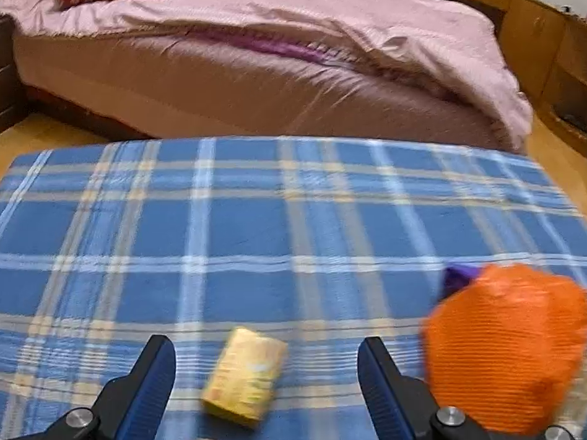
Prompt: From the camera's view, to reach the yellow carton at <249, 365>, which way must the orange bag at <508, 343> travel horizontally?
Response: left

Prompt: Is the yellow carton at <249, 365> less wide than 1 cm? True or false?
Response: false

